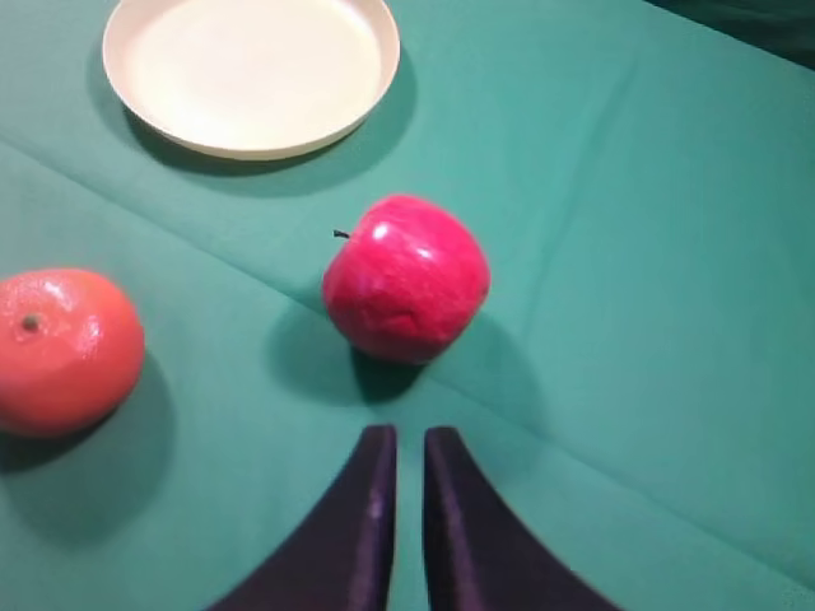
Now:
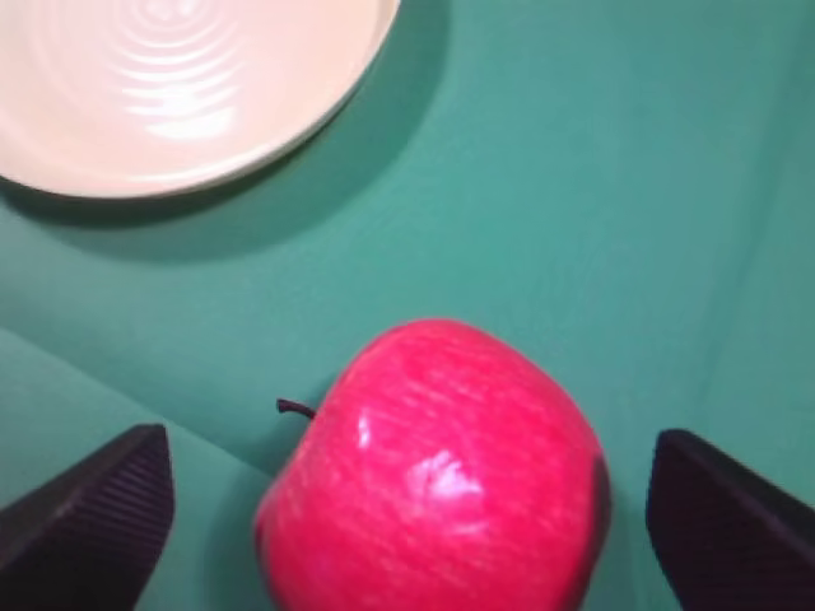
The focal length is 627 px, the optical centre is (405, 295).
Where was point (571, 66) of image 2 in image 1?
[477, 135]
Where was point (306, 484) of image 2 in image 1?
[352, 250]
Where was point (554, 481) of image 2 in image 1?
[461, 261]
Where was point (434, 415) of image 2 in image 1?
[411, 227]
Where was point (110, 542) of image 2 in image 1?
on the gripper
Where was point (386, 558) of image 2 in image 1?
[390, 271]
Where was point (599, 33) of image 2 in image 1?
[492, 121]
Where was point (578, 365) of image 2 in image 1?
hidden
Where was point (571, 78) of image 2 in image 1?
[476, 140]
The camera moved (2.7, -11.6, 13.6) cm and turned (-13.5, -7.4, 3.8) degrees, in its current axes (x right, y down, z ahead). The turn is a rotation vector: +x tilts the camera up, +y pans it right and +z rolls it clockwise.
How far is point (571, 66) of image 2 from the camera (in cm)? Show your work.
Match in image 1: (477, 135)
Lens distortion: small
Corrected for the turn = (477, 135) rotated by (13.5, 7.4, -3.8) degrees = (555, -50)
Disparity in y = -50 − 66 = -116 px
Pixels from centre = -50 − 295 = -345 px
Depth = (focal length × move down − pixels from centre × move ahead) / disparity = (627 × (-11.6) − (-345) × 13.6) / (-116) = (-7273.2 − (-4692)) / (-116) = -2581.2 / (-116) = 22.3 cm
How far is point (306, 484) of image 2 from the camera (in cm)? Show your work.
Match in image 1: (352, 250)
Lens distortion: small
Corrected for the turn = (352, 250) rotated by (13.5, 7.4, -3.8) degrees = (425, 97)
Disparity in y = 97 − 484 = -387 px
Pixels from centre = 97 − 295 = -198 px
Depth = (focal length × move down − pixels from centre × move ahead) / disparity = (627 × (-11.6) − (-198) × 13.6) / (-387) = (-7273.2 − (-2692.8)) / (-387) = -4580.4 / (-387) = 11.8 cm
